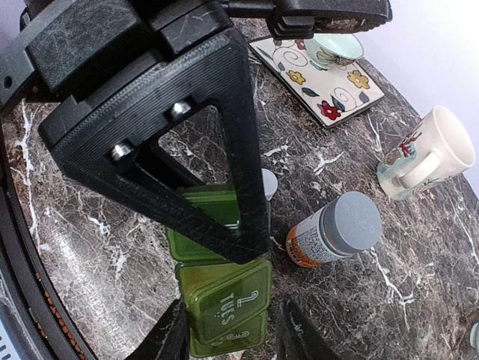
Suppose two copies of the mug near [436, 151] slid sideways at the same speed in opposite directions. Which way, right or left, is the one that exits the photo first going?
right
If the image's left-right axis were kept as is, which side of the mug would the bottle near [345, 228] be on: left or right?
left
If the bottle near [345, 228] switched sides relative to the gripper, would it end up on the camera's left?
yes
